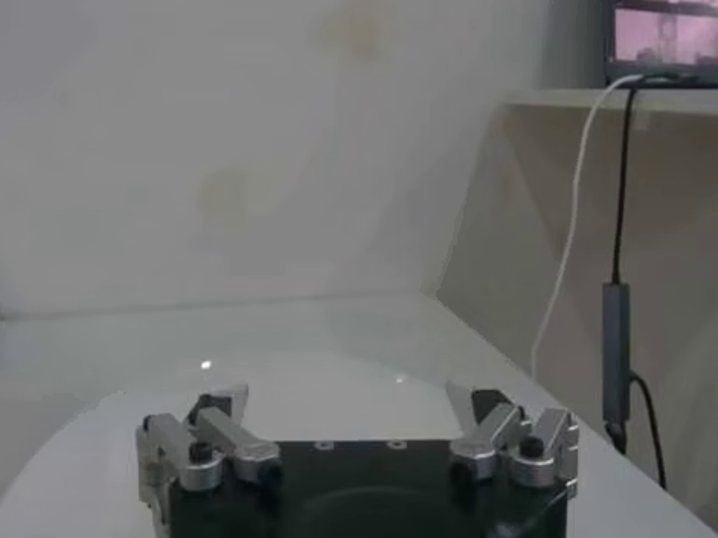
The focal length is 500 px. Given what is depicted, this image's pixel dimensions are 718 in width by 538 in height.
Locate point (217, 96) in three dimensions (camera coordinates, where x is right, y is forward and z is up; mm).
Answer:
(-157, 546, 189)

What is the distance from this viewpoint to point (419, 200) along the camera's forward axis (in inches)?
26.23

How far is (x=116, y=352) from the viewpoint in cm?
48.3

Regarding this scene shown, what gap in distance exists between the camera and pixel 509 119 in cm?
67.8

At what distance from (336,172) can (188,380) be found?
1.027 ft

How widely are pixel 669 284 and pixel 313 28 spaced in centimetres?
70.3

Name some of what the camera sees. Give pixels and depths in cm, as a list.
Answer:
- bare white plate (63, 464): 30.7 cm

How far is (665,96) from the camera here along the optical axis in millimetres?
448

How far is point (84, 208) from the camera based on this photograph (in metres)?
0.53

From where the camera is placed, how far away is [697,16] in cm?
64.0

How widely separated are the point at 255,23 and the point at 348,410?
0.42 m

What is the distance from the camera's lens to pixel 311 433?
381 mm

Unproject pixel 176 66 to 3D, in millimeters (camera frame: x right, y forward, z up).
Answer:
(-195, 524, 215)

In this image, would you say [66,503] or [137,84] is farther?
[137,84]

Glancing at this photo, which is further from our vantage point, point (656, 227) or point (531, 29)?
point (656, 227)

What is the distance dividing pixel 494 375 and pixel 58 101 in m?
0.52

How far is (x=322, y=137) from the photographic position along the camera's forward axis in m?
0.60

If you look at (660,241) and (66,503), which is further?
(660,241)
